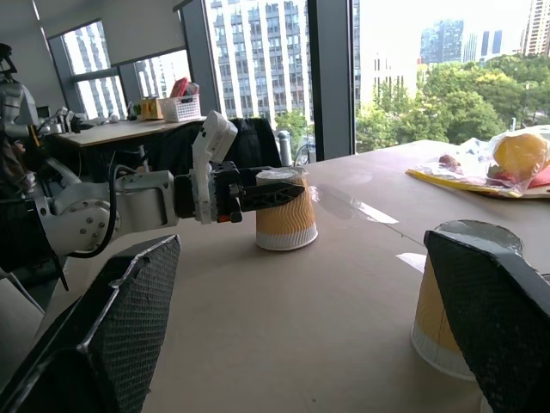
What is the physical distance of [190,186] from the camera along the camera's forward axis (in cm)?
36.9

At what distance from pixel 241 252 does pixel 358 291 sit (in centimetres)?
14.9

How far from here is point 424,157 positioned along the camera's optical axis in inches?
28.57

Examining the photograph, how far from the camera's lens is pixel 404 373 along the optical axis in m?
0.233

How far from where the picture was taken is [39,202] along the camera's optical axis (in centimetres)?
31.9

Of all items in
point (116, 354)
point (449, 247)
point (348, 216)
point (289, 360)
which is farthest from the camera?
point (348, 216)

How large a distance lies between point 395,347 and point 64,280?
1.103 feet

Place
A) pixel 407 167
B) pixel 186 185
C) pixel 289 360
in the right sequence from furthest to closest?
1. pixel 407 167
2. pixel 186 185
3. pixel 289 360

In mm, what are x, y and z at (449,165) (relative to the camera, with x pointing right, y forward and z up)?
(322, 606, 73)

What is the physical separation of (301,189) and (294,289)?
0.388 ft

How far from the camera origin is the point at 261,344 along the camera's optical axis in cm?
27.5

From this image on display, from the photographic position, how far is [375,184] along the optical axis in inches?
23.72

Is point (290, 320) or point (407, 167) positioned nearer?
point (290, 320)

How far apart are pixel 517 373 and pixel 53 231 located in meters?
0.352

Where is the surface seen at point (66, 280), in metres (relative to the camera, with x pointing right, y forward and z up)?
(-0.218, 0.375, -0.080)

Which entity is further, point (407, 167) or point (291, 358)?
point (407, 167)

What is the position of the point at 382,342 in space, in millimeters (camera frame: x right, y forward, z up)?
(87, 261, -103)

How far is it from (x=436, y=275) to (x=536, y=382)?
0.038 m

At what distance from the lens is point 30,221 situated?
310 mm

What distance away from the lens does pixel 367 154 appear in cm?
79.6

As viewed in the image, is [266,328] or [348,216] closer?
[266,328]

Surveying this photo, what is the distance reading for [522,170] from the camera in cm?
49.6

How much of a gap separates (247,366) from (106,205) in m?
0.201
